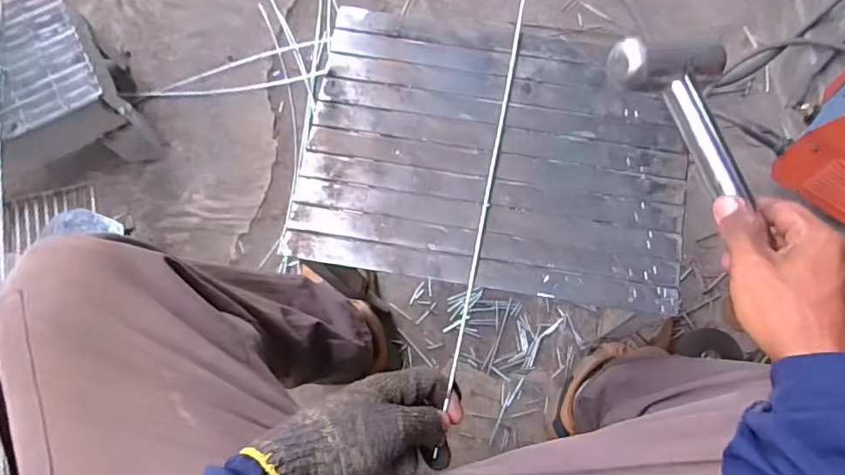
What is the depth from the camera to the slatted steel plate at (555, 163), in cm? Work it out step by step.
Edge pixels: (307, 137), (685, 199)
Physical span parallel to the image plane: about 35.1 cm
Span in the image = sqrt((685 - 307)^2 + (199 - 137)^2) = 383 px
Focal length: about 540 px
Depth = focal length * physical span / span in the image = 540 * 35.1 / 383 = 49.5 cm
